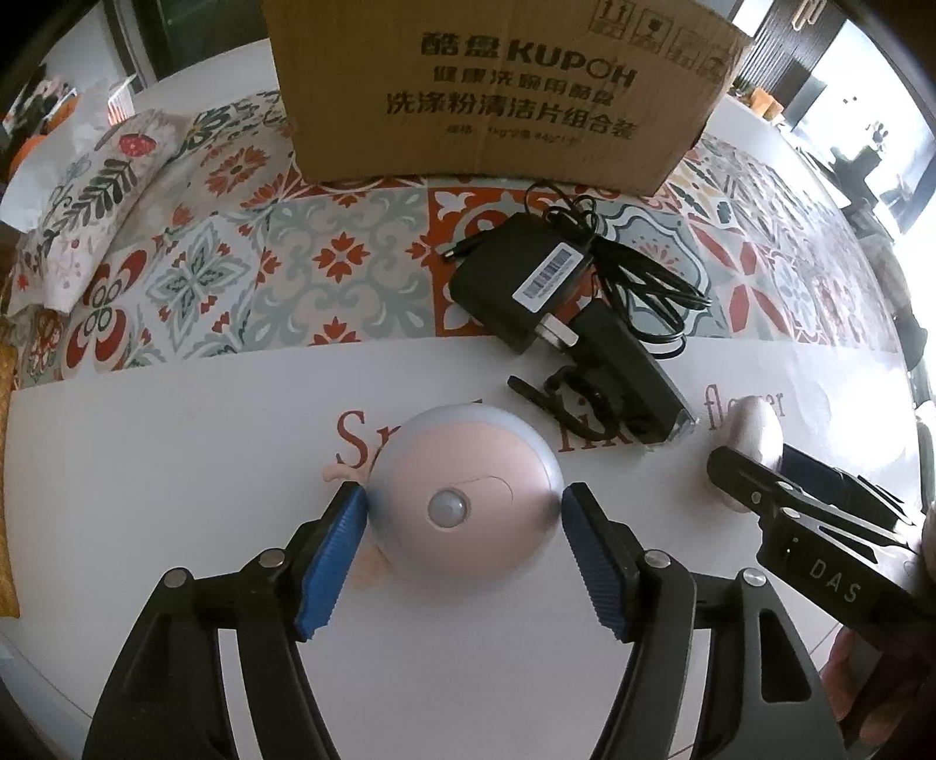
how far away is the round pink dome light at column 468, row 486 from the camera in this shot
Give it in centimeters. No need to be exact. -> 11
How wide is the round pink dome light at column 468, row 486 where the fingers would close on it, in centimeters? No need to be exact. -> 7
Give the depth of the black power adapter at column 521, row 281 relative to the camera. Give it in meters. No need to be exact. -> 0.14
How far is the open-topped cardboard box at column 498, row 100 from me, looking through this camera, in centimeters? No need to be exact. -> 13
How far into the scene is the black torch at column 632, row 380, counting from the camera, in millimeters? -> 135
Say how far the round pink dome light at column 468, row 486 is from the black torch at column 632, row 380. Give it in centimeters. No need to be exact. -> 8
